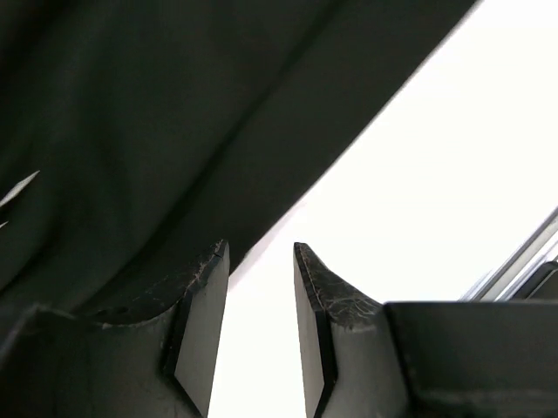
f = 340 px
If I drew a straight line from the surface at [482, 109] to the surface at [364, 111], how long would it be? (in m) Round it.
Around 0.08m
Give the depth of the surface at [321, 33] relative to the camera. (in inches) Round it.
Around 7in
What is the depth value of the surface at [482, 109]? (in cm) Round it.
Around 21cm
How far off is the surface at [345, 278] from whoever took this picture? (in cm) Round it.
Around 23cm
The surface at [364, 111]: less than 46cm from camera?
Yes
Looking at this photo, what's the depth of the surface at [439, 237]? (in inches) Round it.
Around 9in
